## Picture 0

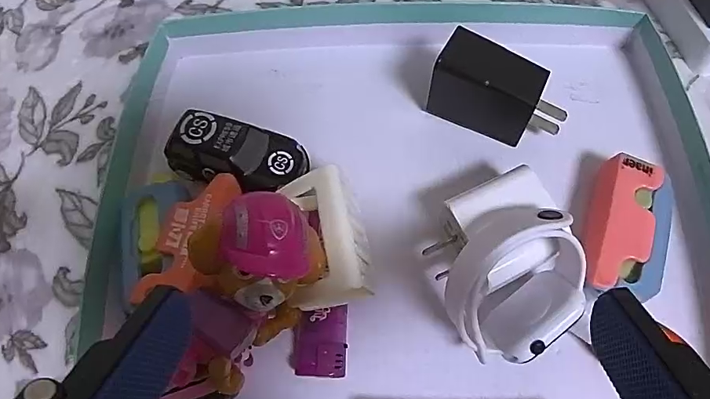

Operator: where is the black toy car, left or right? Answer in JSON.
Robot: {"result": "left"}
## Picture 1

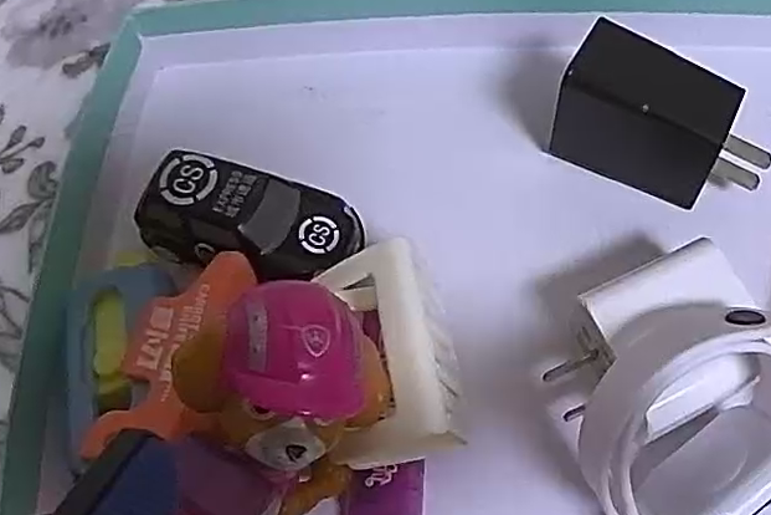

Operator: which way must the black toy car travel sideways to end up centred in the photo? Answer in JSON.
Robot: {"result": "right"}
